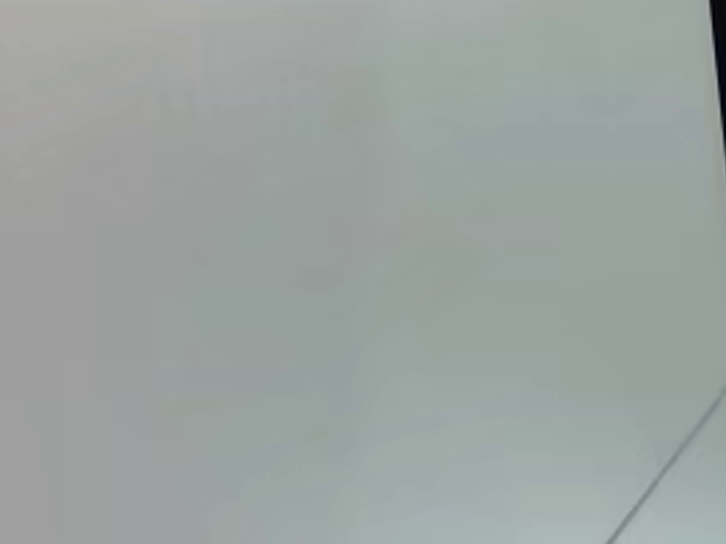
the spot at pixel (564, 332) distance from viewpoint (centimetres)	70.8
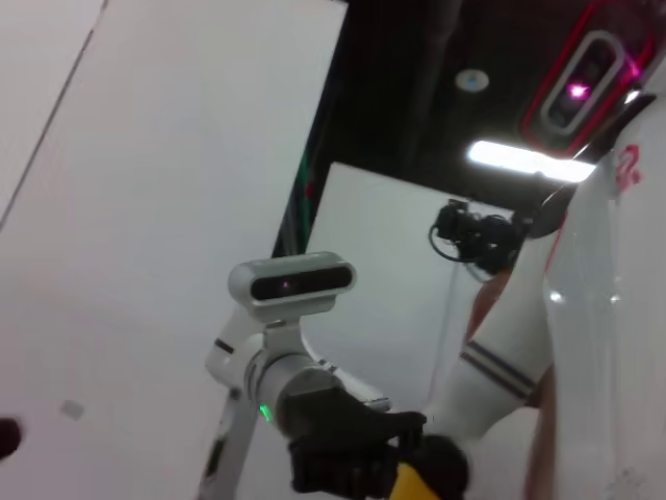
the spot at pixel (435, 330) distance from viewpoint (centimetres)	164.3
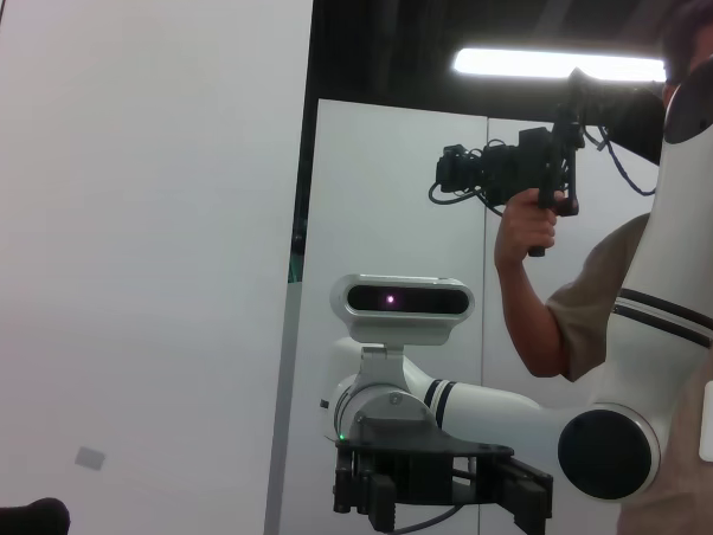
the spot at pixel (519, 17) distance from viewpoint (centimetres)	425.7
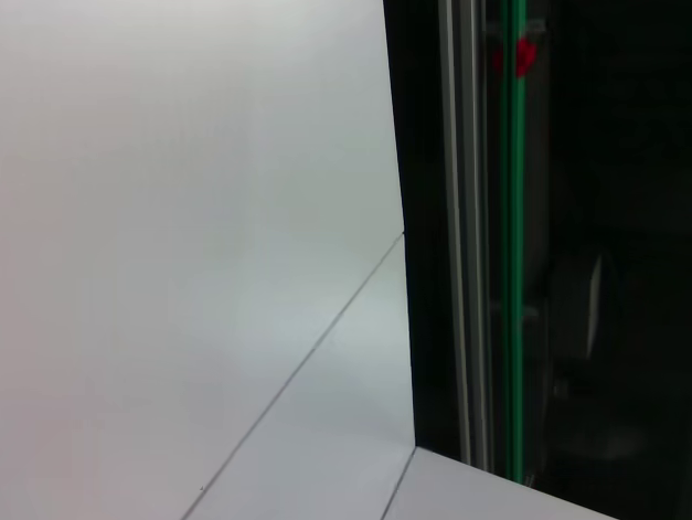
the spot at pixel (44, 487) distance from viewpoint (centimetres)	37.3
